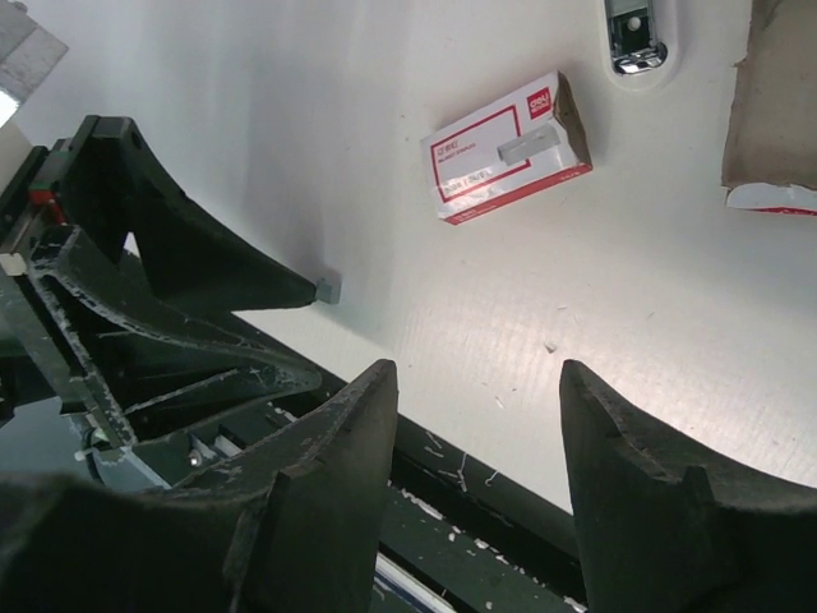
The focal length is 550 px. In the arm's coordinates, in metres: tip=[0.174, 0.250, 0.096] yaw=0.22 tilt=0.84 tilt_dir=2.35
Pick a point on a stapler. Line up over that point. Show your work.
Stapler: pixel (635, 36)
Spot straight below the gripper: (590, 308)
Offset right in the image ~ 0.016 m
Offset up in the image ~ 0.100 m
Image right, in the arm's axes = (cos(yaw), sin(yaw)) = (cos(0.22), sin(0.22)) = (0.976, 0.218)
Image up, in the arm's axes = (-sin(yaw), cos(yaw)) = (-0.218, 0.976)
Move = offset right * image right + offset up * image up = 0.016 * (0.976, 0.218) + 0.100 * (-0.218, 0.976) = (-0.006, 0.101) m
Target = tip + move = (0.174, 0.250) + (-0.006, 0.101) = (0.168, 0.351) m
Distance to move = sqrt((-0.006)**2 + 0.101**2) = 0.101 m
Lined up before moving (within 0.02 m)? 0.101 >= 0.02, so no
